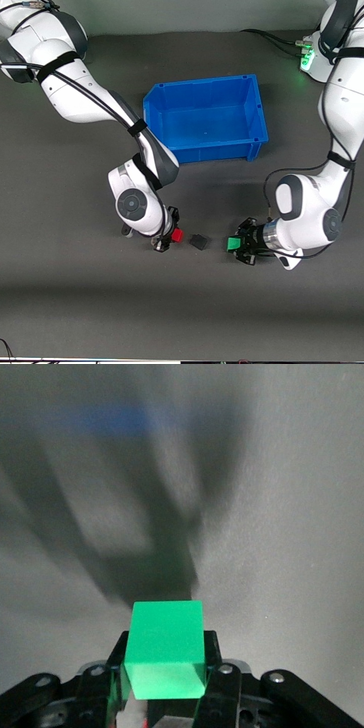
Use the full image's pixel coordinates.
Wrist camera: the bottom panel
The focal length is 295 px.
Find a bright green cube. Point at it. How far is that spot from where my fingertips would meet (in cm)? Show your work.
Where the fingertips would meet: at (169, 660), depth: about 16.4 cm
Bright green cube: at (166, 649), depth: about 13.3 cm
Ahead = object depth - fingertip depth = 13.3 - 16.4 = -3.1 cm
Right of the fingertips: about 0.1 cm
Down from the fingertips: about -1.7 cm
Straight-line distance = sqrt(ahead^2 + right^2 + down^2) = sqrt((-3.1)^2 + 0.1^2 + (-1.7)^2) = 3.5 cm
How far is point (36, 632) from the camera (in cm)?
18.3
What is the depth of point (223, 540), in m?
0.145
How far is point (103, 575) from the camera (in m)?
0.155
